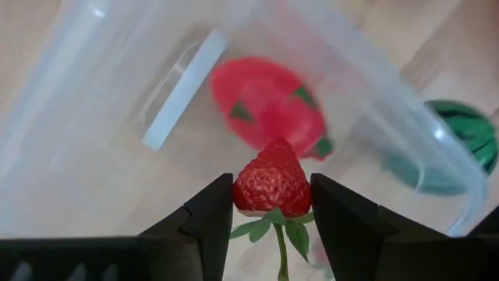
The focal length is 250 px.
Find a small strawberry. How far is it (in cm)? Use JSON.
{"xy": [270, 195], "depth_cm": 9.3}
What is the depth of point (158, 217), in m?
0.180
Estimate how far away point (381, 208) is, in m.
0.071
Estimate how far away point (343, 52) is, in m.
0.162
